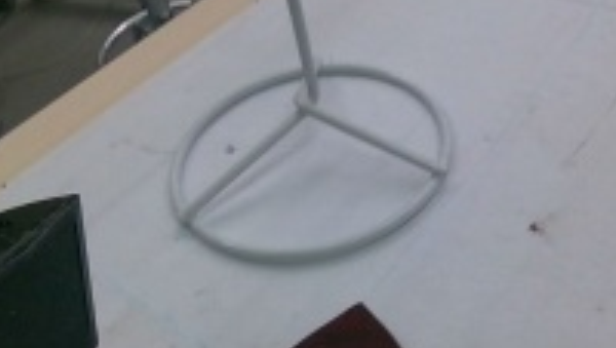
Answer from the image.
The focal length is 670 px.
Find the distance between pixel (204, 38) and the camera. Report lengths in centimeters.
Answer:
43.0
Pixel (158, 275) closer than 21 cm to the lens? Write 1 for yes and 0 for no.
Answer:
0
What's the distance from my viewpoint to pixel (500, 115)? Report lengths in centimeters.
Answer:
32.3
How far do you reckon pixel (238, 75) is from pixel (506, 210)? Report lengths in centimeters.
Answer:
18.2
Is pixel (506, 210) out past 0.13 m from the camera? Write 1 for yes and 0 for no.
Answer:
1
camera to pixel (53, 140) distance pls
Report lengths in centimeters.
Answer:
41.1
